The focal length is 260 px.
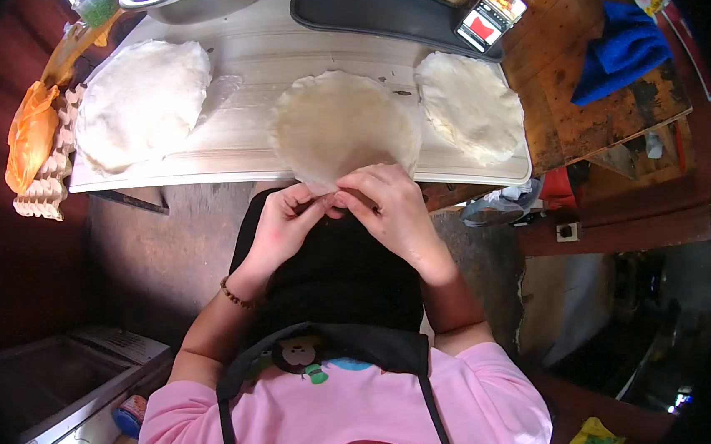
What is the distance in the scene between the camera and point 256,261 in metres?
0.270

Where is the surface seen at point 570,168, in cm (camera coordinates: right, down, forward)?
(72.1, -16.4, 61.2)

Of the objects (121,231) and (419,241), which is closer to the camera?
(419,241)

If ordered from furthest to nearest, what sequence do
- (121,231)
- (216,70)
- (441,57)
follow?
(121,231) > (441,57) > (216,70)

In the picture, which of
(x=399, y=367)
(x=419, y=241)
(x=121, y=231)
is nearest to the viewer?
(x=399, y=367)

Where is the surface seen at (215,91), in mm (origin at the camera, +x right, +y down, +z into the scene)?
(-201, -189, 296)

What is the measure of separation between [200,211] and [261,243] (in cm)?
90.1

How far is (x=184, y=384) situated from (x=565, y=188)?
103.6 centimetres

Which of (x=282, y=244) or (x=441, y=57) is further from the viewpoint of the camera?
(x=441, y=57)

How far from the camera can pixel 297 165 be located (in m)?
0.289

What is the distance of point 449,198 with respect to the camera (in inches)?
28.43

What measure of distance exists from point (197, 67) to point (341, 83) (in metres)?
0.213

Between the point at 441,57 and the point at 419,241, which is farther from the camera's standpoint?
the point at 441,57

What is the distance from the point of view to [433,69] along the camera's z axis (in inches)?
13.90

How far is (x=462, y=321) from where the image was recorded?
1.098 ft

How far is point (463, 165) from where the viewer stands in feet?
1.194

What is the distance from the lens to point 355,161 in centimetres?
33.5

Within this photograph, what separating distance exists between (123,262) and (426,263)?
1317 mm

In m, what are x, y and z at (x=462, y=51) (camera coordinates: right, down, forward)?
(0.217, -0.334, 0.392)

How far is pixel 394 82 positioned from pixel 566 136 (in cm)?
30.5

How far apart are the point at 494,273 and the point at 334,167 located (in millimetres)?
1202

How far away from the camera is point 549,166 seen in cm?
35.0

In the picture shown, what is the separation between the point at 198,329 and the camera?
0.918ft
